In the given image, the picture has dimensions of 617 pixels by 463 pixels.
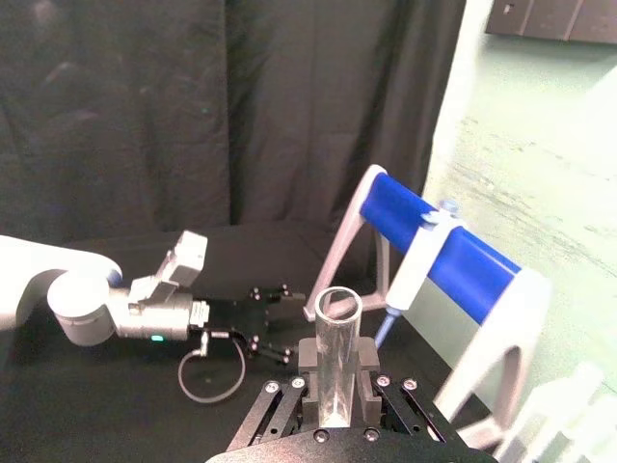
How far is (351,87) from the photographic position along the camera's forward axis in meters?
0.824

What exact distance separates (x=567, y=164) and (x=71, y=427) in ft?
2.811

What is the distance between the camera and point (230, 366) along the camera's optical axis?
1.801ft

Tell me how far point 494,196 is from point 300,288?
0.468 meters

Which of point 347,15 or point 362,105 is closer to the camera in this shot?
point 347,15

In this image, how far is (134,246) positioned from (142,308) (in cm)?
40.0

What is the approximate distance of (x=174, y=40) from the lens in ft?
2.179

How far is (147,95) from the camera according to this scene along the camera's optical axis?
2.280 ft

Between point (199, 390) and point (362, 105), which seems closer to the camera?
point (199, 390)

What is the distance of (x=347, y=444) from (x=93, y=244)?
0.828m

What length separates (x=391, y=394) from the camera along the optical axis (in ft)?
0.429

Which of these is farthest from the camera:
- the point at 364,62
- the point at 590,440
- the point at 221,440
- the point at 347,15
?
the point at 364,62

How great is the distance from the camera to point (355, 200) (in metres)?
0.580

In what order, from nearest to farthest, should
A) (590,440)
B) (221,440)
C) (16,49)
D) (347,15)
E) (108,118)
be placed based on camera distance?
(590,440), (221,440), (16,49), (108,118), (347,15)

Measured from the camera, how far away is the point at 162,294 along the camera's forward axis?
0.404m

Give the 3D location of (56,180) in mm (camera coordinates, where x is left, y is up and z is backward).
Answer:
(478, 98, -716)

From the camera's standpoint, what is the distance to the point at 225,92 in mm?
731

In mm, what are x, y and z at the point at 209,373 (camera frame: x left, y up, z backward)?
(138, -199, -532)

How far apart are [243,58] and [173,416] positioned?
2.063 feet

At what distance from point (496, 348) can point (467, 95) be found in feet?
2.207

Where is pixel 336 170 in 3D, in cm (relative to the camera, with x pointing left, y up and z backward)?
(-7.1, 15.0, -91.7)

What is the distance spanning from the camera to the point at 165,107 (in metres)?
0.714

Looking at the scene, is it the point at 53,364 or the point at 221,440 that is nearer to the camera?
the point at 221,440
